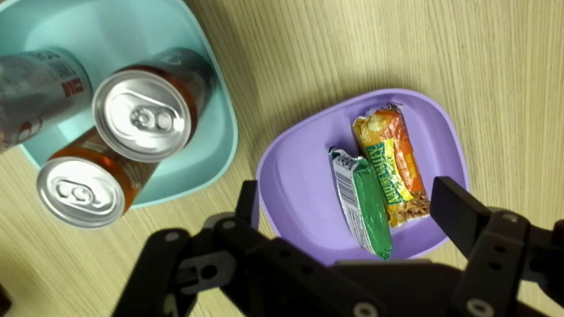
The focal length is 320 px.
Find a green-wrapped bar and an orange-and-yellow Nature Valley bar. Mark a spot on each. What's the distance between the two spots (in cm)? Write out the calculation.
Green-wrapped bar: at (369, 204), depth ≈ 29.2 cm
Orange-and-yellow Nature Valley bar: at (392, 165), depth ≈ 28.5 cm
Difference in the image plane ≈ 4.0 cm
Depth difference = 29.2 − 28.5 = 0.7 cm
Straight-line distance = √(difference in the image plane² + depth difference²) = √(4.0² + 0.7²) = 4.1 cm
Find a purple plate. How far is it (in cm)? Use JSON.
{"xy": [304, 193], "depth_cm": 33.9}
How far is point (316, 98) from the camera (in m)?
0.30
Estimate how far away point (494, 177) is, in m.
0.33
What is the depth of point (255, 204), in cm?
14.1
